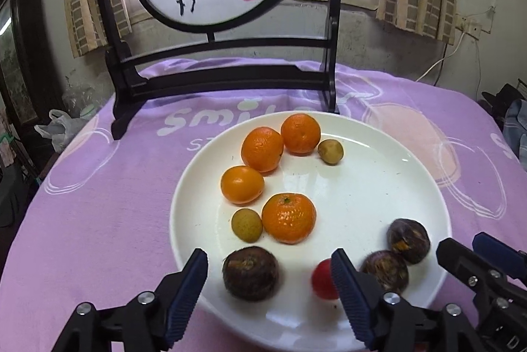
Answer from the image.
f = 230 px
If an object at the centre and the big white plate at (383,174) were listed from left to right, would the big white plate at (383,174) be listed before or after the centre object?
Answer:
after
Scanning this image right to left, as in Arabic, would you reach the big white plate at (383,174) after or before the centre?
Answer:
before
